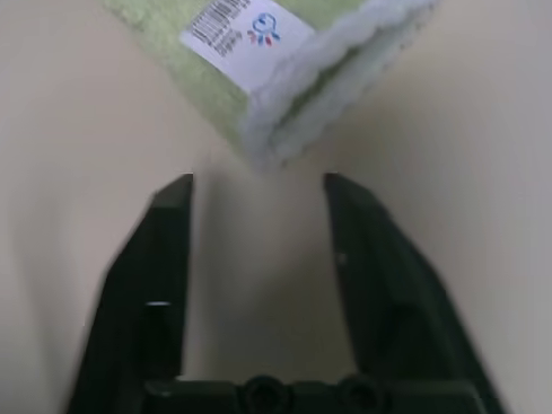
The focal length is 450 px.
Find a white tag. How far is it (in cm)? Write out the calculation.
Location: (244, 34)
Edges: (219, 69), (272, 0)
Size in the image = √((272 − 219)² + (69 − 0)²) = 87 px
Actual size ≈ 3.3 cm
Distance from the camera = focal length × actual size ÷ size in the image = 450 × 3.3 ÷ 87 = 17.1 cm
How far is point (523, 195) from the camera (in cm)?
13.1
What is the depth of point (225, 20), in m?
0.171
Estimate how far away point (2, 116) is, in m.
0.217
